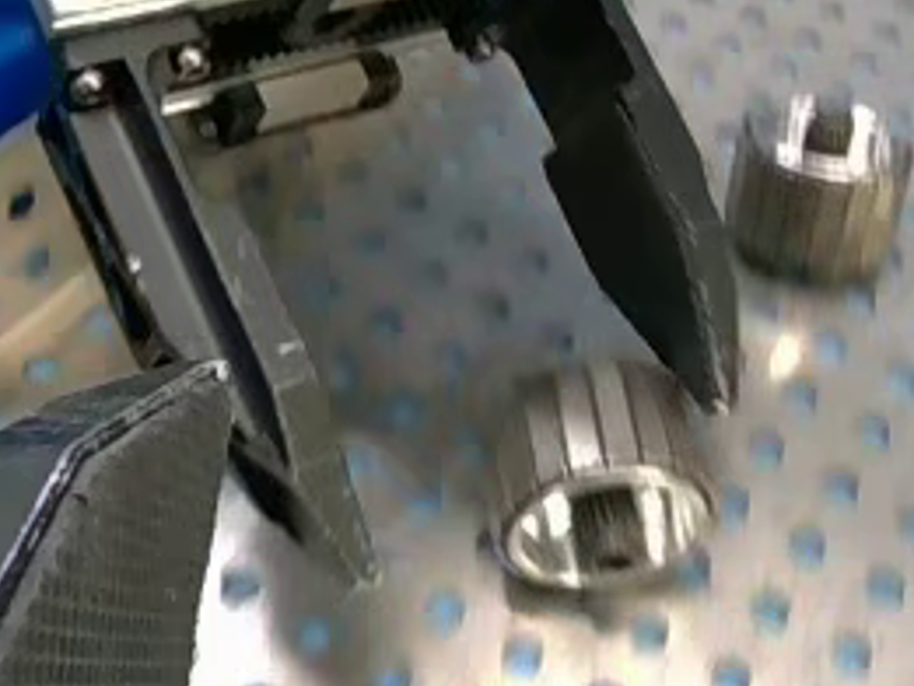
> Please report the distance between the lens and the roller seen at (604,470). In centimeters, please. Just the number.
22.3
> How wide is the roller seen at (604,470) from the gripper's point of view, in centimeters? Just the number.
3.7
